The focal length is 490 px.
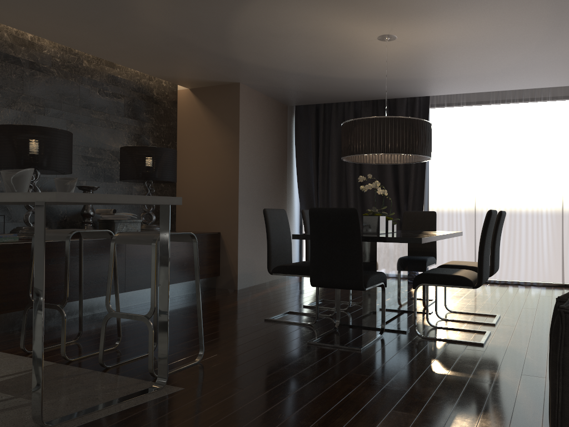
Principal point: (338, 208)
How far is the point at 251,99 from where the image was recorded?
6180 millimetres

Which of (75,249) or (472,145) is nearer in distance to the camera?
(75,249)

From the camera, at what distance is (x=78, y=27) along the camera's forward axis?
4196 mm

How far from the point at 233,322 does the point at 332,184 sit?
332 centimetres

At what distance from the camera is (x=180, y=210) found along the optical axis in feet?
20.5

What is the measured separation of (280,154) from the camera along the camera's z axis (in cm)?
696

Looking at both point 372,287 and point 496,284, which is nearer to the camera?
point 372,287

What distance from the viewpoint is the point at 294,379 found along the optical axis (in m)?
2.72

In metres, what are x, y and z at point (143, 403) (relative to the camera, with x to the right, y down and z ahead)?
(-0.94, 0.94, 2.35)

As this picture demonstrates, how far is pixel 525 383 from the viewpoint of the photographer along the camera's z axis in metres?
2.68

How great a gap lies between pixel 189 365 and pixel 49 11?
9.89ft

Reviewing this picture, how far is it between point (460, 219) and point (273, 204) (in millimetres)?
2587

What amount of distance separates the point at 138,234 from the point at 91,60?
321 cm

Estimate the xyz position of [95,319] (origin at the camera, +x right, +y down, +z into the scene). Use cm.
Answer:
(-208, 95, 419)

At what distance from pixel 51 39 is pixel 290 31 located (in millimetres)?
2224

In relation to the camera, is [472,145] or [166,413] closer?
[166,413]

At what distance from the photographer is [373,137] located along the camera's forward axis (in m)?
3.99

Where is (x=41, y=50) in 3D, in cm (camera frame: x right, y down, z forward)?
(-282, -150, 464)

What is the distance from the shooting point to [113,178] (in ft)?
17.7

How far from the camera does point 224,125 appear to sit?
19.6 feet

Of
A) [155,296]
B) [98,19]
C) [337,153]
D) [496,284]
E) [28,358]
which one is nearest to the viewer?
[155,296]

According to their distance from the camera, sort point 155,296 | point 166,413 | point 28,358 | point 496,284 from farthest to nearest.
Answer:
point 496,284, point 28,358, point 155,296, point 166,413

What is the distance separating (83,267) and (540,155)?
5.52m
